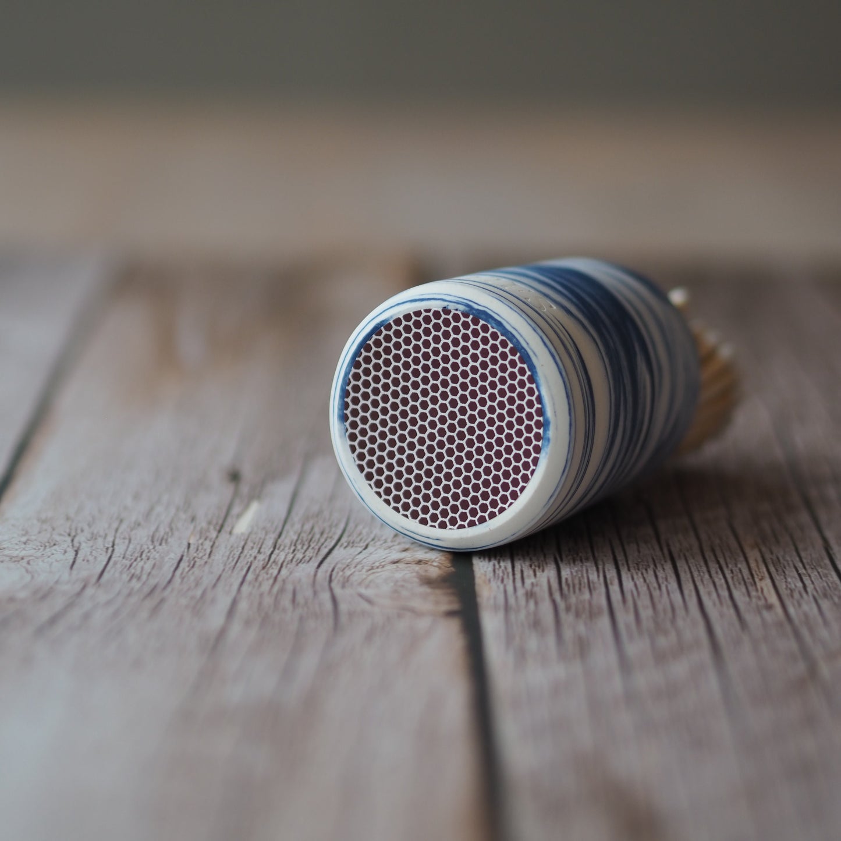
Give the true size of the ceramic match pot at (511, 400) along its longest axis. (in centimetres) Answer in JSON.
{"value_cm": 6.6}
Jaw opening for the white ceramic rim at (546, 389)? (in centimetres) Answer in JSON.
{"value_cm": 4.6}
1.9 centimeters: is the ceramic match pot at (511, 400) wider than that? Answer in JSON.
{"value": true}
